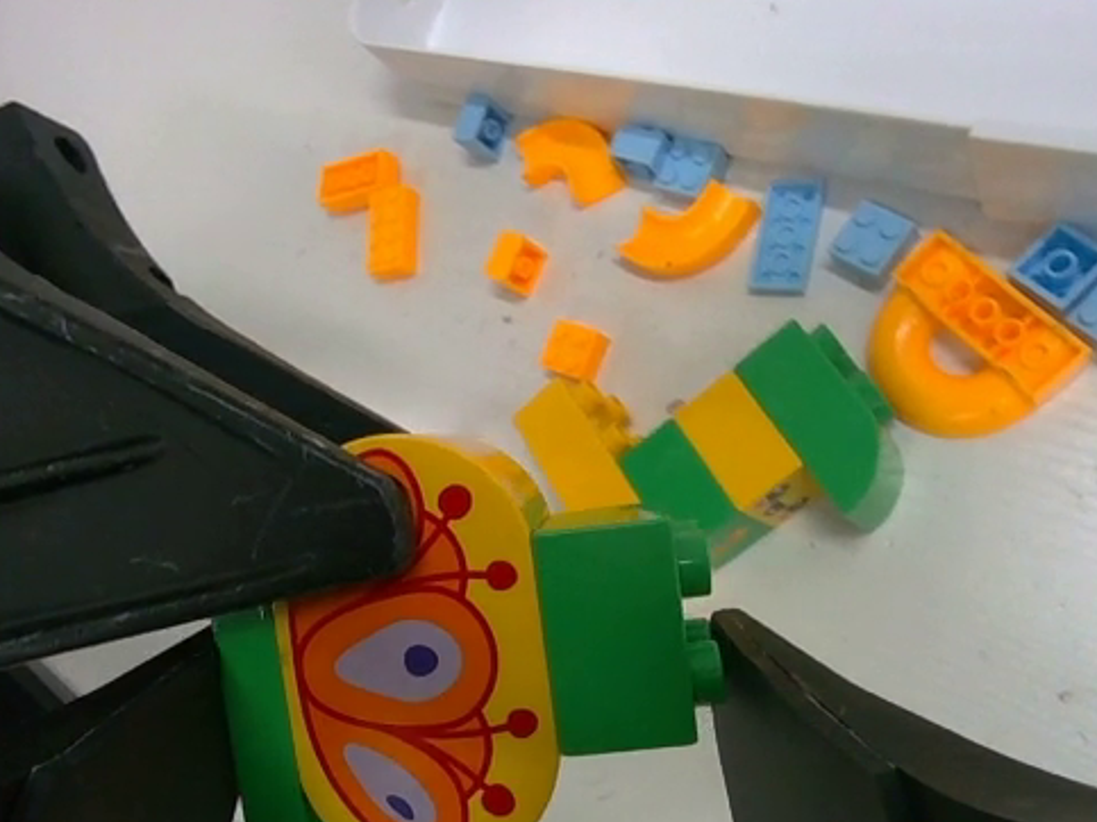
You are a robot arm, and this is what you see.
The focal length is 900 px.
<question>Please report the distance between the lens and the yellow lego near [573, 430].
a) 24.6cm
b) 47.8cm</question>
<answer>a) 24.6cm</answer>
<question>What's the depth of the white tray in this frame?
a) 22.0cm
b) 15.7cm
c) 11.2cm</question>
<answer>a) 22.0cm</answer>
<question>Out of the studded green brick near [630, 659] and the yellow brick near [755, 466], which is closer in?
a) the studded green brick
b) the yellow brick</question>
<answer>a) the studded green brick</answer>
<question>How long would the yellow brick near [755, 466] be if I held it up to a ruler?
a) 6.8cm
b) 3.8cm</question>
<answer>b) 3.8cm</answer>
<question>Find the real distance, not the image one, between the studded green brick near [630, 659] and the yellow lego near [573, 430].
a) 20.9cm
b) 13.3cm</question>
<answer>b) 13.3cm</answer>
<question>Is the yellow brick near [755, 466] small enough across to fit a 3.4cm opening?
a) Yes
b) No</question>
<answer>a) Yes</answer>
